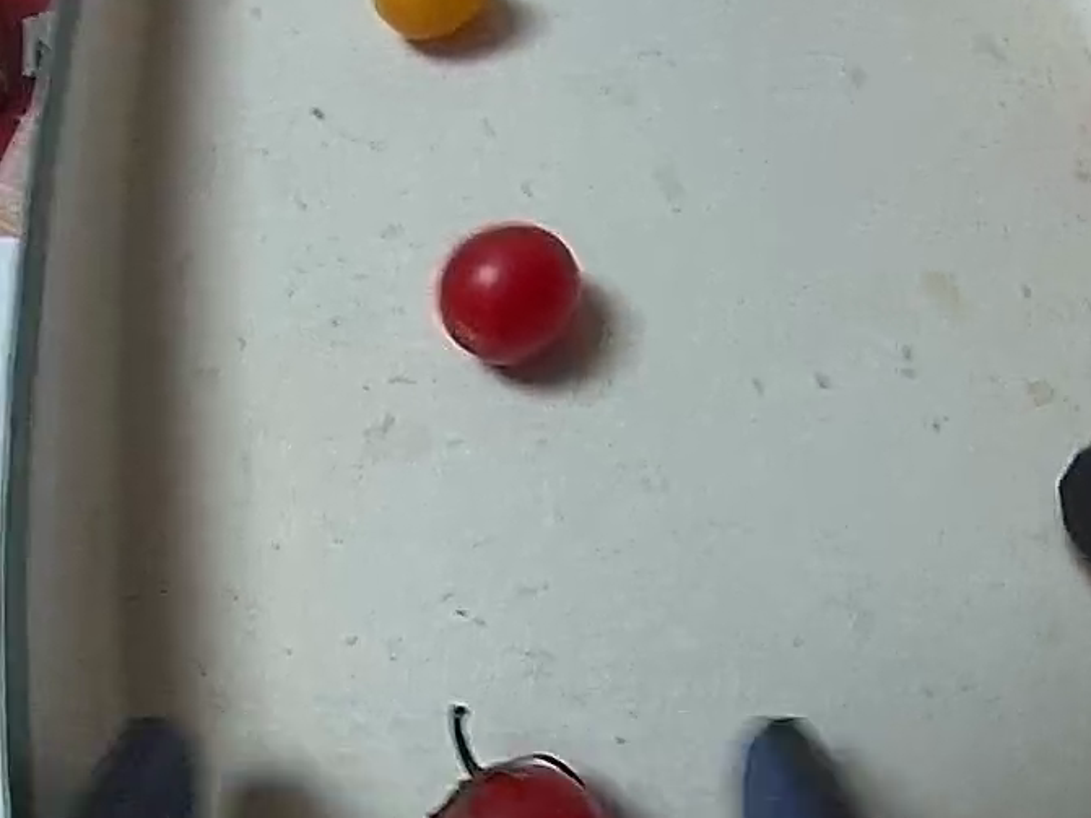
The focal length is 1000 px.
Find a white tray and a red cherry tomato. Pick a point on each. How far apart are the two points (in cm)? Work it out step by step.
White tray: at (883, 267), depth ≈ 14.7 cm
Red cherry tomato: at (504, 290), depth ≈ 13.3 cm
Gap in the image plane ≈ 6.2 cm
Depth gap = 14.7 - 13.3 = 1.4 cm
Total distance = √(gap in the image plane² + depth gap²) = √(6.2² + 1.4²) = 6.4 cm
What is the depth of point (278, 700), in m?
0.135
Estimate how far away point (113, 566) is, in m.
0.138
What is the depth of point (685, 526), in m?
0.137
